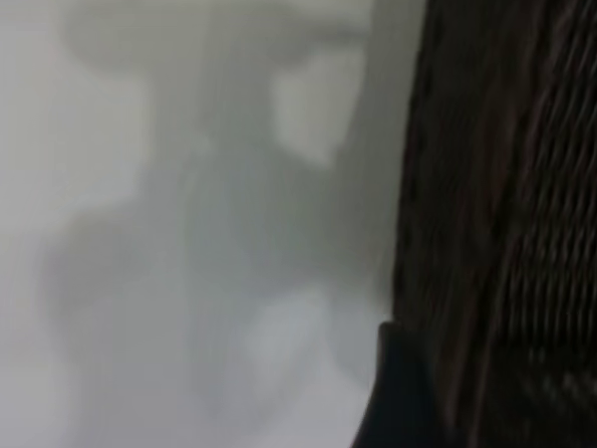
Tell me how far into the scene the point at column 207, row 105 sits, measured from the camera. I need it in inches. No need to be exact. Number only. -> 10
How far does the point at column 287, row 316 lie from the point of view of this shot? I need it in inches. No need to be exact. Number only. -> 11
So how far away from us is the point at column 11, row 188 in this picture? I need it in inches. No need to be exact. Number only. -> 10
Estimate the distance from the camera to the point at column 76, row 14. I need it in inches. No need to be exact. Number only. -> 10
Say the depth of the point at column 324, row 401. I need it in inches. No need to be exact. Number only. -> 12
